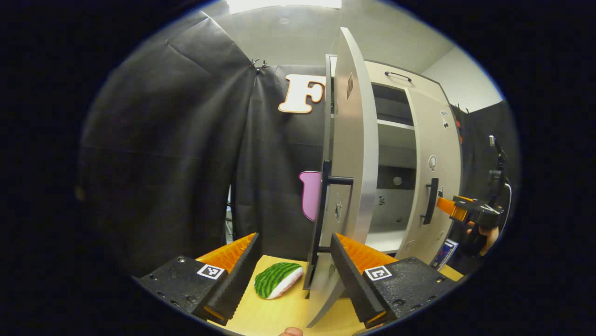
If you stretched a string from the spot at pixel <311, 79> straight to the spot at pixel <253, 68>, how long would it be (centimeters)?
35.3 cm
Estimate the camera's range to the spot at pixel <382, 94>. (in centimeters)
40.8 cm
Could you figure out which of the spot at pixel <229, 133> and the spot at pixel <253, 144> is farther away?
the spot at pixel <253, 144>
how far away is the spot at pixel <253, 68> from the camera in this shot
(in centimeters)
65.1 cm
Estimate depth: the spot at pixel <174, 205>. (in centimeters)
32.5 cm
